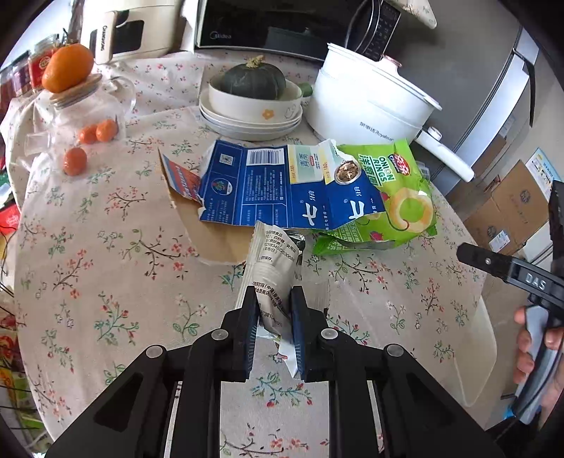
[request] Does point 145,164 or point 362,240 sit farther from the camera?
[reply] It would be point 145,164.
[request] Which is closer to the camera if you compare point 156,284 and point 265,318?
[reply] Point 265,318 is closest.
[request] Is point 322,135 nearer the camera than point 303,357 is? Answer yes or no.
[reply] No
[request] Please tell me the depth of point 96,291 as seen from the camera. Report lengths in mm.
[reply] 149 mm from the camera.
